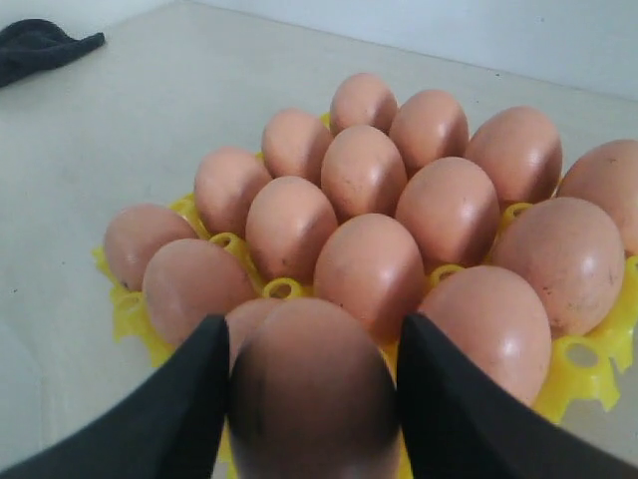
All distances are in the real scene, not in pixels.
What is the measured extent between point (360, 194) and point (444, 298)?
0.274 ft

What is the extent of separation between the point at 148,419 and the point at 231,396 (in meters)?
0.034

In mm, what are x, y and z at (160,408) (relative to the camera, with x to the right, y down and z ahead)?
(-25, 30, 79)

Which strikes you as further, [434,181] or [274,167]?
[274,167]

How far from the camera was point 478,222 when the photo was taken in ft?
0.654

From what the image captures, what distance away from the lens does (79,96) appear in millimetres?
597

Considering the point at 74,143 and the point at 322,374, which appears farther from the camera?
the point at 74,143

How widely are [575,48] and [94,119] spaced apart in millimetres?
459

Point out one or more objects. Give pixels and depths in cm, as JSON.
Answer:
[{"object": "held egg", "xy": [314, 400], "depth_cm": 9.6}]

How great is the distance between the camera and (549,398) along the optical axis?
0.157 meters

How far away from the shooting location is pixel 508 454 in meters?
0.066

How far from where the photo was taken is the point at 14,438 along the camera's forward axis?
0.227 m

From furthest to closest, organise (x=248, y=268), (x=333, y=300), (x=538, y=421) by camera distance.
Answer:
(x=248, y=268)
(x=333, y=300)
(x=538, y=421)

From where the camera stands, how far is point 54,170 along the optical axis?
17.51 inches

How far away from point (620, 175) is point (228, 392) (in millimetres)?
162

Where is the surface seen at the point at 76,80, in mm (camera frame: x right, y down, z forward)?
(-318, -182, 653)

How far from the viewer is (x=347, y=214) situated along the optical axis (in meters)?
0.235

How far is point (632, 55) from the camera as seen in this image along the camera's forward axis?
338 mm
